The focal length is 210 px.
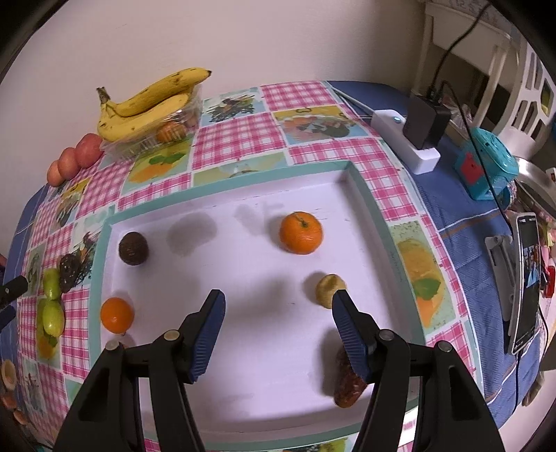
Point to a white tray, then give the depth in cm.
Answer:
(243,348), 14.7 cm

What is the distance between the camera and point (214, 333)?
91 millimetres

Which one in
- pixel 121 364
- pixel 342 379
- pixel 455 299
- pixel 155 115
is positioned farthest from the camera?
pixel 155 115

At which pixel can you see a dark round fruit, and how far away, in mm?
[133,249], 166 mm

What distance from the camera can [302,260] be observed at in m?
0.175

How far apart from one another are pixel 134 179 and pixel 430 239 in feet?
1.227

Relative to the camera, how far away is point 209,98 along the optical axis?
344mm

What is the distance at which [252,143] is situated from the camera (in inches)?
9.57

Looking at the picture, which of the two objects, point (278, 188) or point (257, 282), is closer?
point (257, 282)

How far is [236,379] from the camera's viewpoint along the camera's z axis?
0.135 m

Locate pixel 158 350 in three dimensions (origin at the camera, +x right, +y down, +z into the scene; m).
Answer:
(-0.044, 0.042, 0.063)

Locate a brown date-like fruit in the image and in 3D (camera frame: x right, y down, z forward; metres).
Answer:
[348,386], at (0.046, 0.096, 0.109)

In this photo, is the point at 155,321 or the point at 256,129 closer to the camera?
the point at 155,321

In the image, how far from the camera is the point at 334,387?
0.127 metres

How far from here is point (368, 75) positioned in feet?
1.124

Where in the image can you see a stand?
[501, 272]

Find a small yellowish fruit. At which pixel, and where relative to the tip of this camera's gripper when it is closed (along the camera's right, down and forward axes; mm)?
(329, 286), offset (36, -3, 15)

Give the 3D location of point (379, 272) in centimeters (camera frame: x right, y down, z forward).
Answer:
(8.6, 2.8, 16.4)

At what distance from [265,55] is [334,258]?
1.282 ft

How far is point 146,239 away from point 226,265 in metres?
0.101

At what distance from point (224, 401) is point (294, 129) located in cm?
30.4

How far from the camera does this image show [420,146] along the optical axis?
0.196 m
